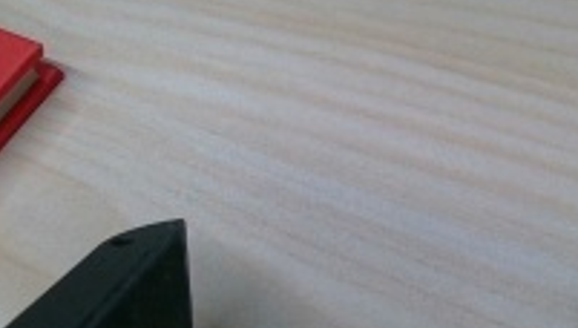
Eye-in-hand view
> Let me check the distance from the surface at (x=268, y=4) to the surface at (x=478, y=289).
8.0 cm.
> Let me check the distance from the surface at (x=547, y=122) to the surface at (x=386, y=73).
3.5 cm.
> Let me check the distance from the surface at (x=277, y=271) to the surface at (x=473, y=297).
3.4 cm.
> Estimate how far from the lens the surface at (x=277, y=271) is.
10.9 cm.
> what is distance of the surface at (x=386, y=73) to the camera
13.2 cm.
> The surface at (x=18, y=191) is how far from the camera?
12.5 cm.
